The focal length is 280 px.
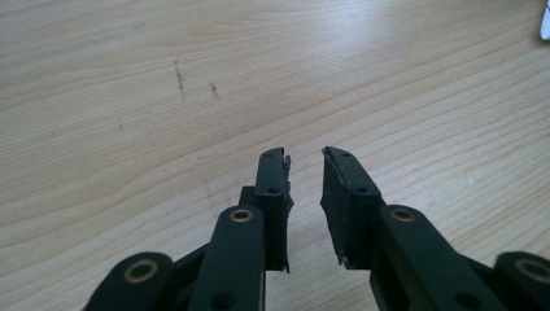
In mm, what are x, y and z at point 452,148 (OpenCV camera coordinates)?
(99, -4, 157)

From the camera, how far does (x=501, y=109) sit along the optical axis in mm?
168

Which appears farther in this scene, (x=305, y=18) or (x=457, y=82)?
(x=305, y=18)

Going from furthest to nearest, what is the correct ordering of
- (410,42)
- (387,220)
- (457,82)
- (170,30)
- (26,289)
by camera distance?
(170,30)
(410,42)
(457,82)
(26,289)
(387,220)

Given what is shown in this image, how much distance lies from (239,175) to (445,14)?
20.0 centimetres

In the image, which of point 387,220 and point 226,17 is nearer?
point 387,220

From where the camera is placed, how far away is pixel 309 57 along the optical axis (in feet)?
0.650

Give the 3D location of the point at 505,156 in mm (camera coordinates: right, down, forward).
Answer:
(126, 0, 153)

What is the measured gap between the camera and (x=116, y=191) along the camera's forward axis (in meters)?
0.156

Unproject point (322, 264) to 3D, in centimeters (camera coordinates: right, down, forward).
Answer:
(2.2, 5.1, 13.1)

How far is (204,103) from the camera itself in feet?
0.601

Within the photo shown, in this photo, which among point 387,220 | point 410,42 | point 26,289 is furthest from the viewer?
point 410,42

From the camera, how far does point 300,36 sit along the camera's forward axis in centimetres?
20.9

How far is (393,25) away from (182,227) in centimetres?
20.3

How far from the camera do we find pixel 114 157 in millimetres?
167

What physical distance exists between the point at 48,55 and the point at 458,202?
297 mm

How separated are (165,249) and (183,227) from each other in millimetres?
13

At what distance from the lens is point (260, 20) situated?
0.728 feet

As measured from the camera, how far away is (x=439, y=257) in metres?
0.057

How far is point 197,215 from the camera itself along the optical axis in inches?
5.75

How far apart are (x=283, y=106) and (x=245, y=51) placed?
0.059 m

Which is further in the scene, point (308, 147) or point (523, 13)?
point (523, 13)

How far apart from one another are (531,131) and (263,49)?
0.173 m
